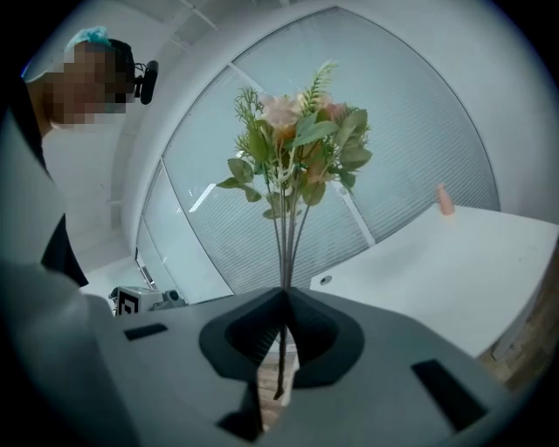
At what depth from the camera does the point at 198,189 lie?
90.6cm

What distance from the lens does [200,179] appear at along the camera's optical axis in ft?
2.90

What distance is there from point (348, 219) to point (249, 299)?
0.69 m

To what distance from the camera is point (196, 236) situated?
100.6 centimetres

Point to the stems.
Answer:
(284, 254)

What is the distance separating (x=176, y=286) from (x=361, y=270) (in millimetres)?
2040

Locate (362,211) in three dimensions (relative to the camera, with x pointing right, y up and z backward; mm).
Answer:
(410, 53, -612)

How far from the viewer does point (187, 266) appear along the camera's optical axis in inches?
45.70

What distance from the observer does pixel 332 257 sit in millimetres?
713

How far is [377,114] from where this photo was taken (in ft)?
1.55

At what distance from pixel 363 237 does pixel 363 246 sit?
0.179 ft

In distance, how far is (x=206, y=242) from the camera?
982 millimetres

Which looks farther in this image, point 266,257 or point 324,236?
point 266,257

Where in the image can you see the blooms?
(296, 148)

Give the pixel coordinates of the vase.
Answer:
[445,198]

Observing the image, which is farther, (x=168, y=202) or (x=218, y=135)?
(x=168, y=202)

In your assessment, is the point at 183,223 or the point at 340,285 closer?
the point at 340,285

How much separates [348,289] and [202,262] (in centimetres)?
115.0

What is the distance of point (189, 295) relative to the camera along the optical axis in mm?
1293

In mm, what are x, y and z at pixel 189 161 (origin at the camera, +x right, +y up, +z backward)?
(-739, 494, -888)
